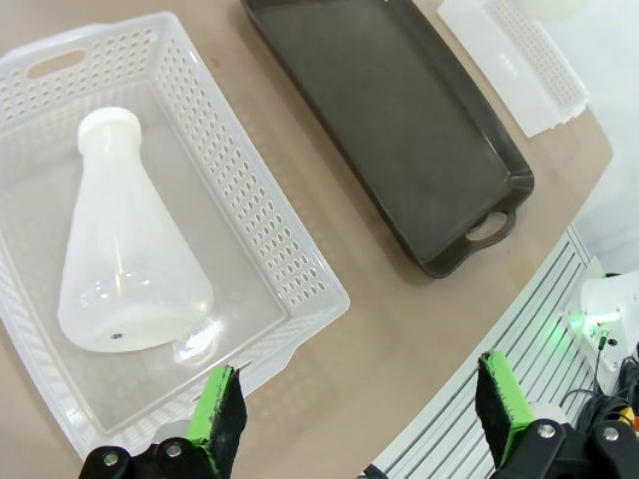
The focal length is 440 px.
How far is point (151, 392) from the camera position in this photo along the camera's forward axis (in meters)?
0.300

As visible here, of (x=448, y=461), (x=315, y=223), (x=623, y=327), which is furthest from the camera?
(x=623, y=327)

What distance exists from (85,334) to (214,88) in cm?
20.3

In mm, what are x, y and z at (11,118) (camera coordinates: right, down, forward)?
(-258, -101, 292)

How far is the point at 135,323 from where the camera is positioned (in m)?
0.241

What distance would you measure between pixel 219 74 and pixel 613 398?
94.8 cm

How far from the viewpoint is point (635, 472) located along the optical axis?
6.8 centimetres

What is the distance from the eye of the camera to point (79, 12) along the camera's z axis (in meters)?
0.361

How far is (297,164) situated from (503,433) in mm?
352

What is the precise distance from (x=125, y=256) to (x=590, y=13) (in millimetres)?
1509

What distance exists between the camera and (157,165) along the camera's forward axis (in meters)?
0.358

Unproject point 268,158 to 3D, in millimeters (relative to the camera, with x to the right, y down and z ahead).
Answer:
(-49, -77, 412)

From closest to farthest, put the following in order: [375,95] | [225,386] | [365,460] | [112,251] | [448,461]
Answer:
[225,386] → [112,251] → [365,460] → [375,95] → [448,461]

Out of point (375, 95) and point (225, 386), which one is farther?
point (375, 95)

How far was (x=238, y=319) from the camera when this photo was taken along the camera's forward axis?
0.351 m

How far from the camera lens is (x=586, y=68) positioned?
120.0 cm

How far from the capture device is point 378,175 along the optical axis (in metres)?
0.465

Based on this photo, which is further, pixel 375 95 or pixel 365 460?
pixel 375 95

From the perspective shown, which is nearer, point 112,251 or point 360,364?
point 112,251

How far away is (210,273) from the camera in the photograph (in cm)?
35.2

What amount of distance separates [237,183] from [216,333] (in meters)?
0.121

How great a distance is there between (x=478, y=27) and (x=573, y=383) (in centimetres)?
68.9

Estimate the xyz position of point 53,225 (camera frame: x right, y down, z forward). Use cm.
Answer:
(-20.9, -1.2, 30.0)
